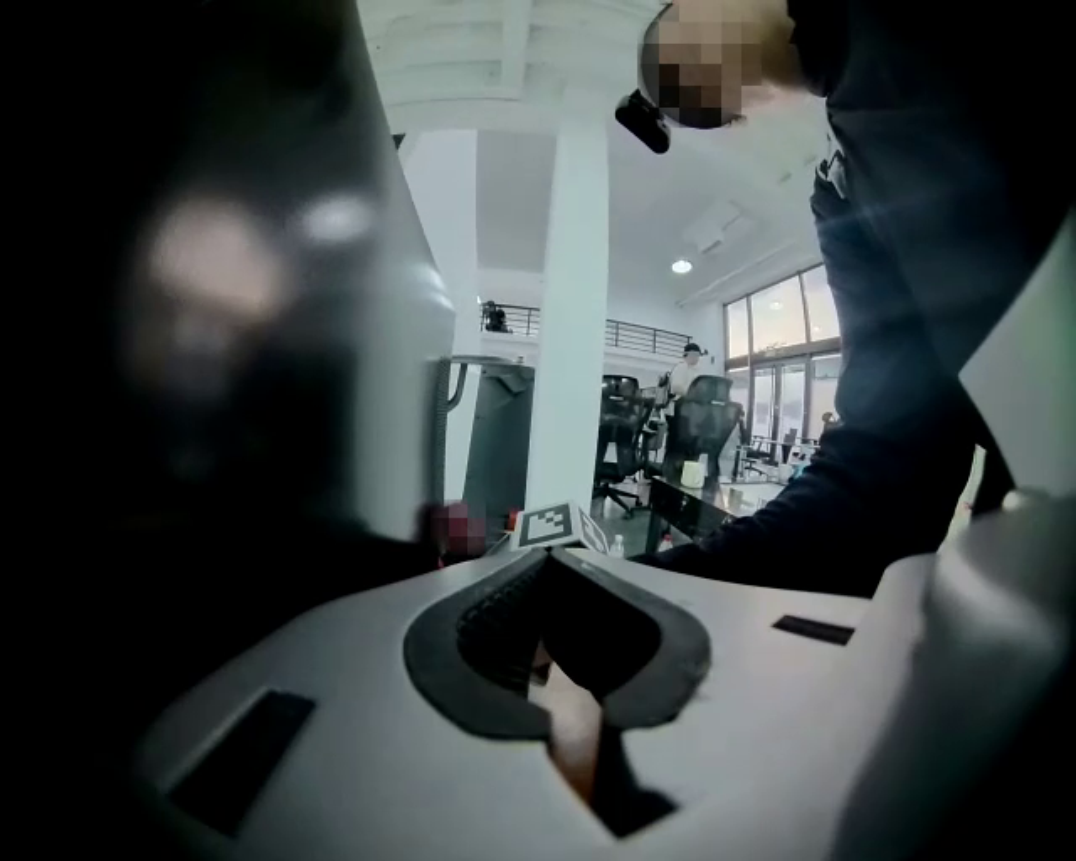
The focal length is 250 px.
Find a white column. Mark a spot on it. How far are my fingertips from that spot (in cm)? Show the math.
Where the fingertips would meet: pixel (561, 540), depth ≈ 11.0 cm
White column: pixel (572, 320), depth ≈ 81.9 cm
Forward = object depth - fingertip depth = 81.9 - 11.0 = 70.9 cm
Right of the fingertips ≈ 8.8 cm
Down from the fingertips ≈ -40.5 cm
Total distance = √(forward² + right² + down²) = √(70.9² + 8.8² + (-40.5)²) = 82.1 cm
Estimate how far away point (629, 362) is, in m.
7.28
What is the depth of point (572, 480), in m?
0.86
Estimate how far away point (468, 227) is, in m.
2.48
